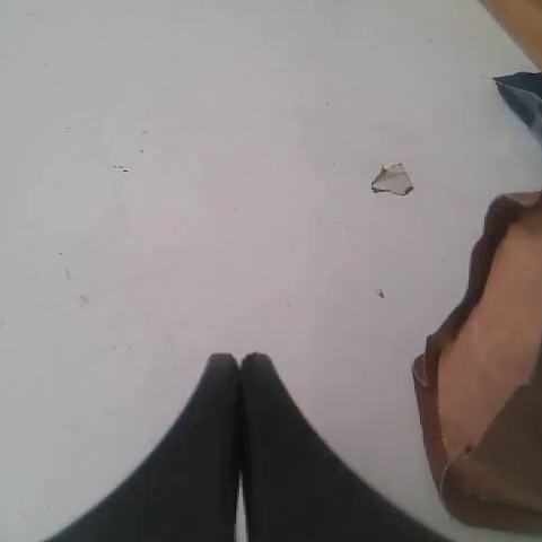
4 centimeters of clearance, enough for the torn scrap?
a: No b: Yes
b

What depth does the camera see the torn scrap at?
a: 46 centimeters b: 29 centimeters
b

